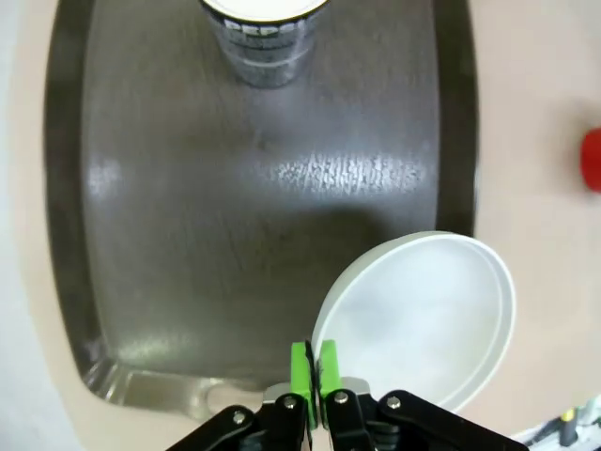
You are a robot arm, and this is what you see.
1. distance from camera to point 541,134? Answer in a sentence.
The camera is 24.6 cm from point 541,134.
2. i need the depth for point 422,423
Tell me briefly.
Looks like 8.1 cm.
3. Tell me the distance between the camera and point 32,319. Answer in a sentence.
It's about 20.5 cm away.
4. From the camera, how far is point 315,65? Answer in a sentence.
The depth is 20.0 cm.
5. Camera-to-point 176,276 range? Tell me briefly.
21.9 cm from the camera.
